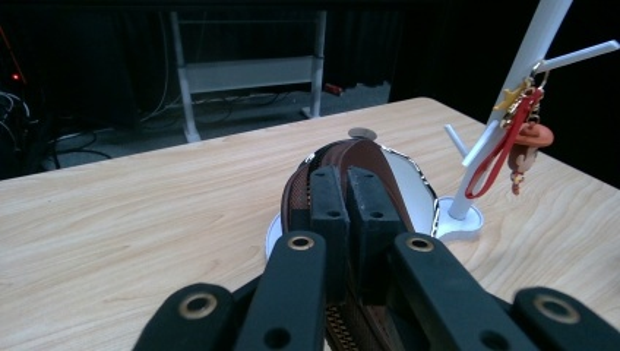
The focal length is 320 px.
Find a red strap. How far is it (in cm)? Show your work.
Position in the image: (530, 98)
Edge pixels: (472, 197), (536, 89)
Apparent size = √((536 − 472)² + (197 − 89)²) = 126 px
Physical size ≈ 11.2 cm
Distance from the camera = focal length × physical size / apparent size = 320 × 11.2 / 126 = 28.4 cm
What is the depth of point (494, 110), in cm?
27.8
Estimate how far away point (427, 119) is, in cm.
62.5
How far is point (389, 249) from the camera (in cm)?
7.7
